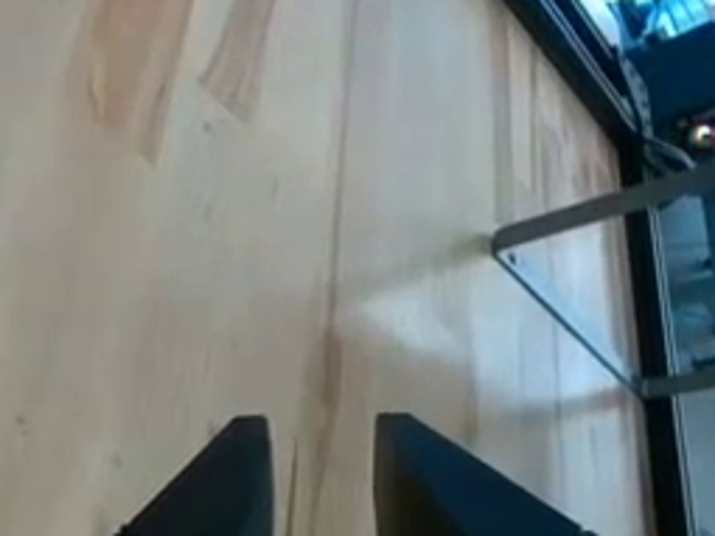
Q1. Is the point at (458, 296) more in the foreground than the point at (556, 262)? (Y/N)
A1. Y

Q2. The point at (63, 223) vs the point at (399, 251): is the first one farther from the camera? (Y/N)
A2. N

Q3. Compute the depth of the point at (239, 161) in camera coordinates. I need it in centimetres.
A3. 35.6

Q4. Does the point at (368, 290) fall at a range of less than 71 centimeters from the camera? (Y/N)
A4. Y

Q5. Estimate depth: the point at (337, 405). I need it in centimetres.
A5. 36.2

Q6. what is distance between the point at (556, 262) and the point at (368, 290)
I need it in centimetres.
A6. 22.4

